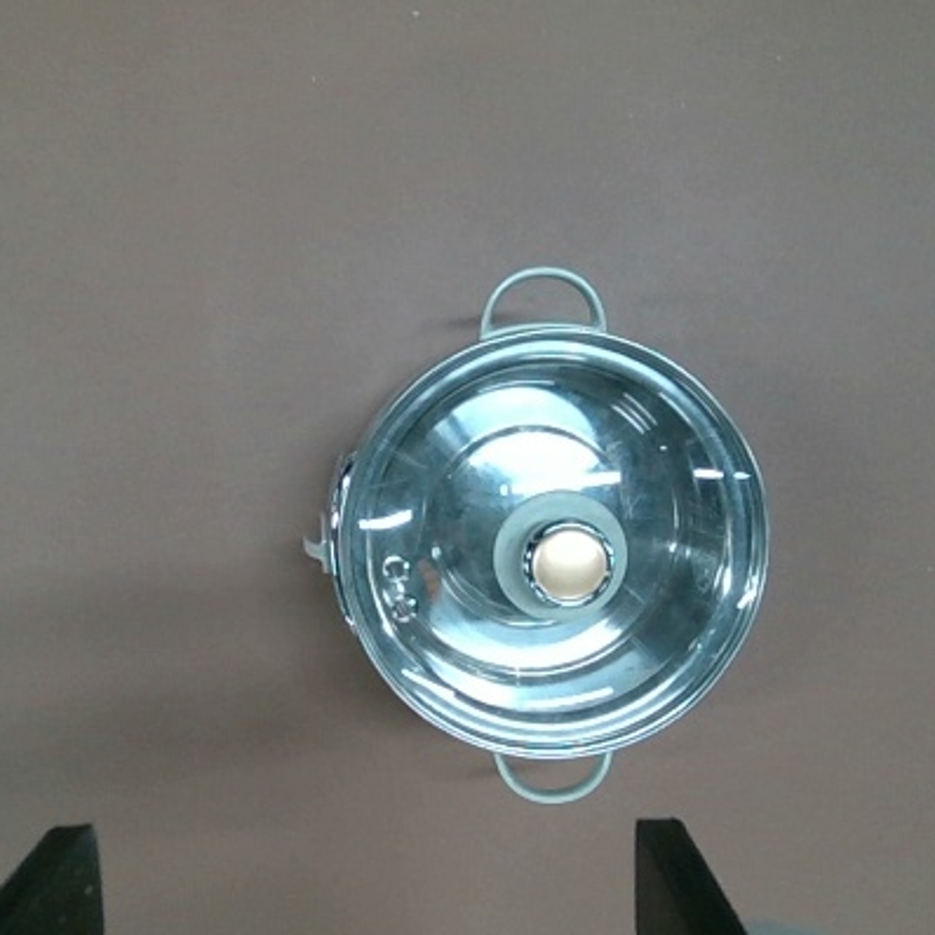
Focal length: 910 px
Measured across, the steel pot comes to 24.5 centimeters.
